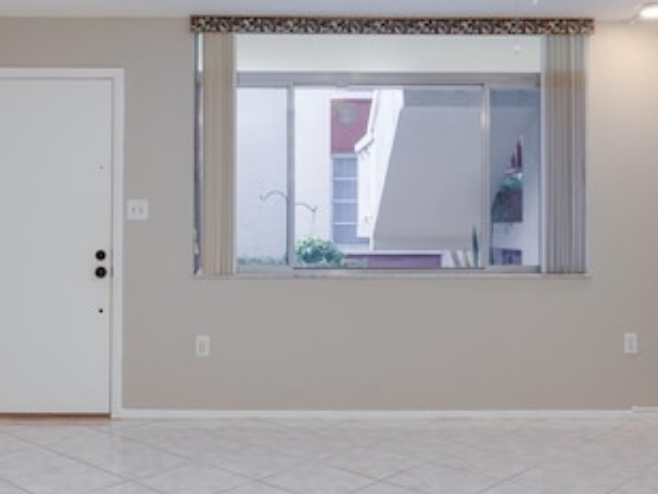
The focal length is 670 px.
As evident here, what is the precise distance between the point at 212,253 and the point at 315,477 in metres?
1.46

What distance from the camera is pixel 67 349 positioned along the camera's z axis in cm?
383

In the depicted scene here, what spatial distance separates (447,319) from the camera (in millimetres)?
4036

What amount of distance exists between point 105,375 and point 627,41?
364 centimetres

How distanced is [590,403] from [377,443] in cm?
142

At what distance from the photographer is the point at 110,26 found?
3.84m

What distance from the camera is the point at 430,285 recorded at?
403cm

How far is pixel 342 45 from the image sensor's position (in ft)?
13.3

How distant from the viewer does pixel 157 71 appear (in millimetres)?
3861

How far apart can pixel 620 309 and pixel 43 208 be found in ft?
11.3

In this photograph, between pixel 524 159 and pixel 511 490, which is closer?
pixel 511 490

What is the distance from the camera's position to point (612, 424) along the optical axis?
4011 mm

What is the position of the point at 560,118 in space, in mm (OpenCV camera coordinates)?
(1344, -751, 4063)

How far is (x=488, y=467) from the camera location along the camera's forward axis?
3201mm

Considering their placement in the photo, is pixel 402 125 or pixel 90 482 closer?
pixel 90 482

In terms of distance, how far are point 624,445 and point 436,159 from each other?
1.88 m

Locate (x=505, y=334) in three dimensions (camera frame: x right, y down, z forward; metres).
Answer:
(1.02, 0.51, 4.07)

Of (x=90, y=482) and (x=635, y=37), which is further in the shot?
(x=635, y=37)

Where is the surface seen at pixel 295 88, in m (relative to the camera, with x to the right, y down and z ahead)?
(-0.21, -0.96, 4.08)

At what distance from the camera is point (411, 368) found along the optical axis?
158 inches

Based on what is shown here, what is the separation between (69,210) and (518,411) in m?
2.88
